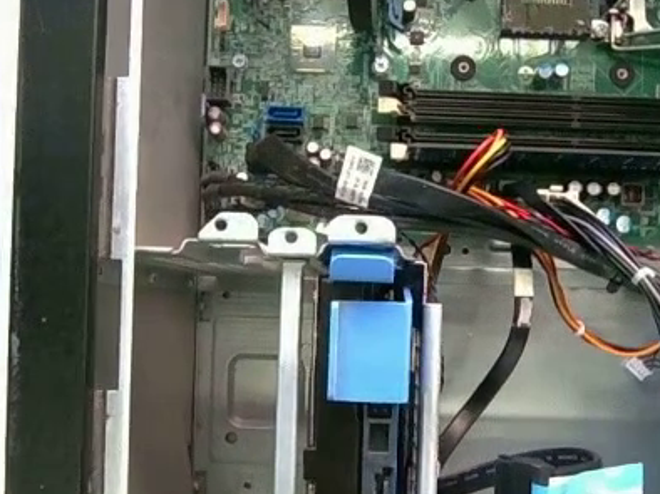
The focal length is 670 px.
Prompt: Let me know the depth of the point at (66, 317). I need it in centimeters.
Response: Around 15.7 cm.

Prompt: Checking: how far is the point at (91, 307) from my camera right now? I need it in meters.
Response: Around 0.160 m.

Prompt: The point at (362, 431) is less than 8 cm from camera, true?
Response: No.

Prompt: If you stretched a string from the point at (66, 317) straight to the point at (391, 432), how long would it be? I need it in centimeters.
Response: Around 8.5 cm.

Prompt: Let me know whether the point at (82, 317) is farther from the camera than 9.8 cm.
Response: Yes.

